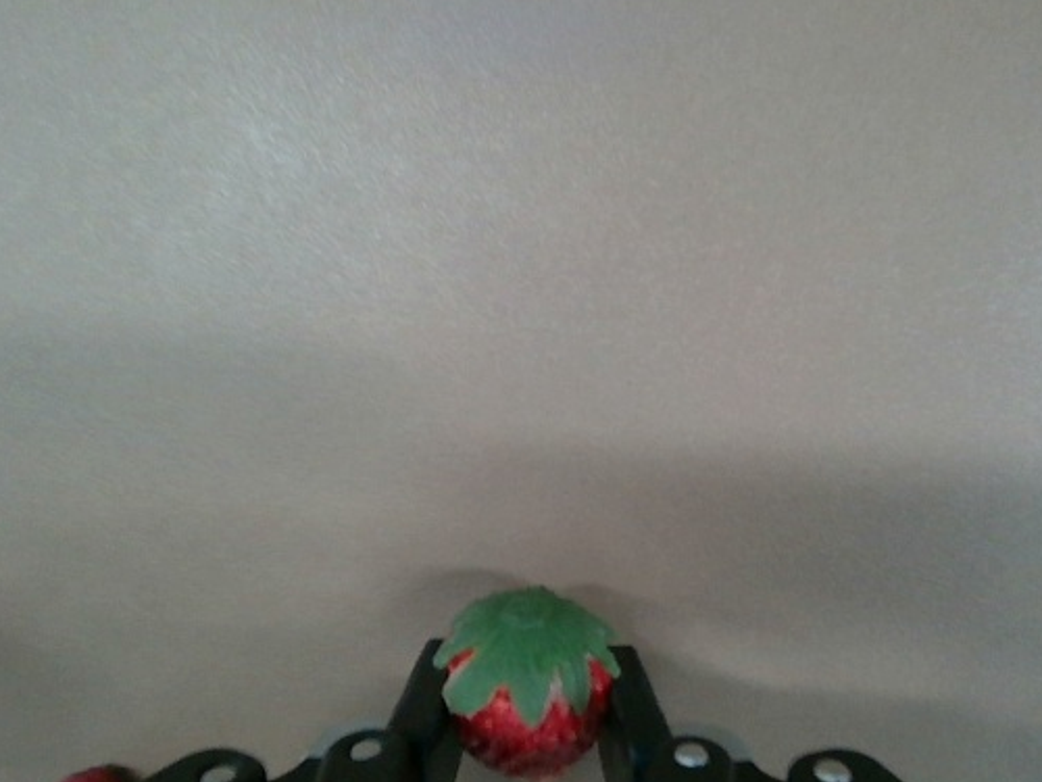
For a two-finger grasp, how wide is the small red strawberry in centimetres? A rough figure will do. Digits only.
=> 3
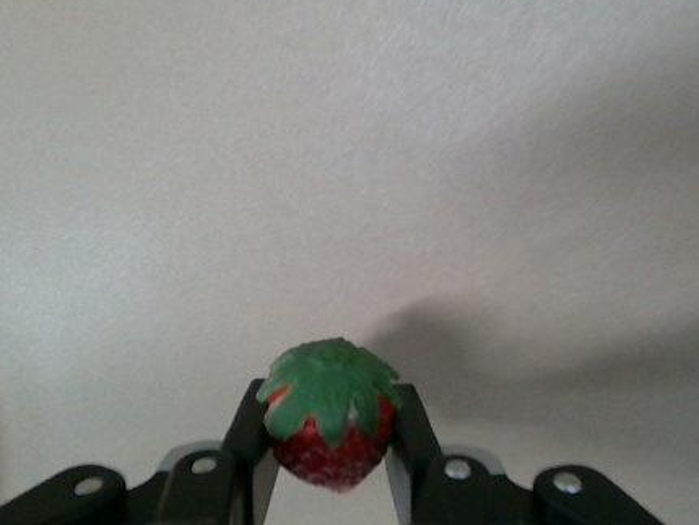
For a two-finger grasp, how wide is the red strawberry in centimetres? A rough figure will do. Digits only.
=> 3
